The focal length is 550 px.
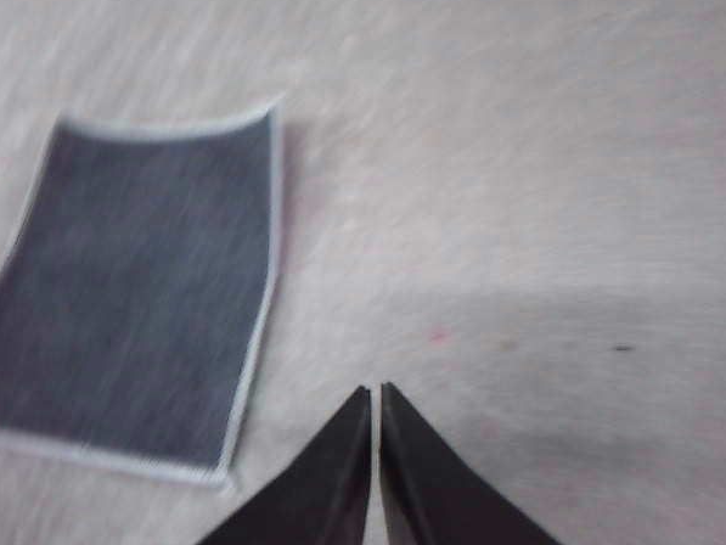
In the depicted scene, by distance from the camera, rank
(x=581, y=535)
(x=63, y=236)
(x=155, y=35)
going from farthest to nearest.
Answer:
(x=155, y=35) → (x=63, y=236) → (x=581, y=535)

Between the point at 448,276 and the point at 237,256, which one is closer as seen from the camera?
the point at 448,276

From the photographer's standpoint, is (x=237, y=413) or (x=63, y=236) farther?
(x=63, y=236)

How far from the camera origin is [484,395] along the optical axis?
27.3 cm

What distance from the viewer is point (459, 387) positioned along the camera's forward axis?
10.98 inches

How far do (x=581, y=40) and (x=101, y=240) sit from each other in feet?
1.205

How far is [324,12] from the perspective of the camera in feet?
1.565

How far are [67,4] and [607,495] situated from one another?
702mm

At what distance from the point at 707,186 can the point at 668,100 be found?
0.068 metres

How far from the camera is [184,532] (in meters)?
0.280

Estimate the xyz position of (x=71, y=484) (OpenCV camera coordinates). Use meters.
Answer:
(-0.162, 0.118, 0.311)

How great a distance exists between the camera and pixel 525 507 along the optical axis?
0.798 feet

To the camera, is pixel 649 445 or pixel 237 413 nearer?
pixel 649 445

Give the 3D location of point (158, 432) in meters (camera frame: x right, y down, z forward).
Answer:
(-0.114, 0.090, 0.312)

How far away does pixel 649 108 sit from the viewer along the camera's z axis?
33.4 centimetres

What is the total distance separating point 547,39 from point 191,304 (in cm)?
30.5

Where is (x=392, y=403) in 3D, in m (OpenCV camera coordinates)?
(0.006, 0.028, 0.117)

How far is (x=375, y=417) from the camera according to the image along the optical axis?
0.243 metres

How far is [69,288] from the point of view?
0.386 metres

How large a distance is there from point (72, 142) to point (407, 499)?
0.494 meters

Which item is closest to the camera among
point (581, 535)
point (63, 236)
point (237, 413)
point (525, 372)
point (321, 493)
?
point (321, 493)

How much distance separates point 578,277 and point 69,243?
1.153 feet

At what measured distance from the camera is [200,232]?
15.07 inches
